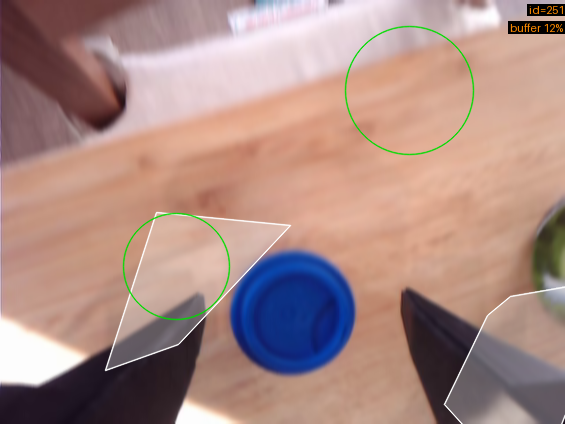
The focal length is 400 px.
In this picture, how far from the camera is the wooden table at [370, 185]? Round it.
Around 16 cm
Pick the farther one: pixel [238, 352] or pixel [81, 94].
Pixel [81, 94]
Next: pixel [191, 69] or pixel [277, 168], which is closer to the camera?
Pixel [277, 168]
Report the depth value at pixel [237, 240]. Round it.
Around 15 cm
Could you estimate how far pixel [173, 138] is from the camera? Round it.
Around 14 cm
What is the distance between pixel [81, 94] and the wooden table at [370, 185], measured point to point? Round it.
Around 18 cm
